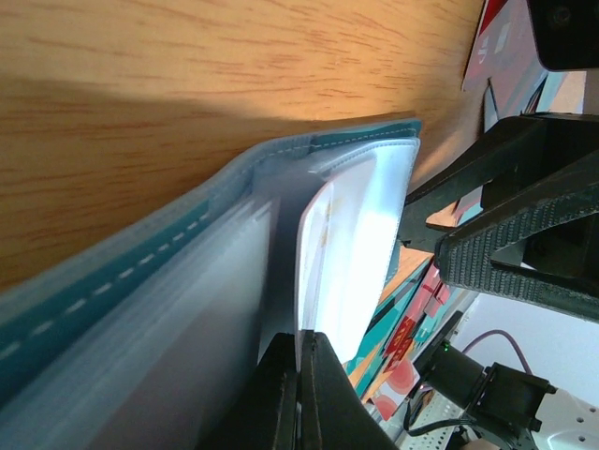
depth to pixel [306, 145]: 86 millimetres
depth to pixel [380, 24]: 88 millimetres
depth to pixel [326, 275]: 111 millimetres
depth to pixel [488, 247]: 111 millimetres
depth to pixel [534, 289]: 117 millimetres
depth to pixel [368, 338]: 219 millimetres
